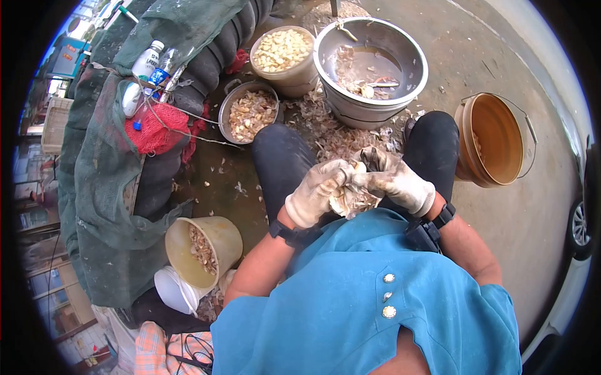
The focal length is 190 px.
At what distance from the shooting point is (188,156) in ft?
2.91

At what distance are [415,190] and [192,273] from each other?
958 millimetres

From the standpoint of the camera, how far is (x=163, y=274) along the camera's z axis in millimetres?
672

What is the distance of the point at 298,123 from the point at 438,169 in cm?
64.0

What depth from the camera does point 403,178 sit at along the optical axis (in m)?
0.25

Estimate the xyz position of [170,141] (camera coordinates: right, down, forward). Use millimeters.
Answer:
(-374, -137, 417)

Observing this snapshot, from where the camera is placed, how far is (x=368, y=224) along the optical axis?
13.16 inches

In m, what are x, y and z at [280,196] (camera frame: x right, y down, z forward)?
(-0.056, 0.010, 0.400)

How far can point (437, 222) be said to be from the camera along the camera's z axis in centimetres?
25.4

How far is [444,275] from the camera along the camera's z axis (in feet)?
0.60

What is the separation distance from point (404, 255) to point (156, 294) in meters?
1.09

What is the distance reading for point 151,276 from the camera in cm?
60.9

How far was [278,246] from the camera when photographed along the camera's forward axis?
1.022 feet

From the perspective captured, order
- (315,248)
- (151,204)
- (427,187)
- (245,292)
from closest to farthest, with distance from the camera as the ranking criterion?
(427,187), (245,292), (315,248), (151,204)

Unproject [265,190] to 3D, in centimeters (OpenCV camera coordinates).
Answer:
(-9.3, -0.2, 42.2)

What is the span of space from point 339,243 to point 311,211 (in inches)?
3.33

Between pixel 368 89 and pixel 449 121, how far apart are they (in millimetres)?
251

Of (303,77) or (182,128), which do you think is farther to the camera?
(303,77)

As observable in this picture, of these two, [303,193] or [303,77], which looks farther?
[303,77]

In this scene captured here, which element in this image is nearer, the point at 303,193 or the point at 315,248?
the point at 303,193

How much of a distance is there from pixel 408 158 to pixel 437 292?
32.3 cm

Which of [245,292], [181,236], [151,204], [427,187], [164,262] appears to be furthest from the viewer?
[181,236]

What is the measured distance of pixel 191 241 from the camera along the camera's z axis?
0.81 m
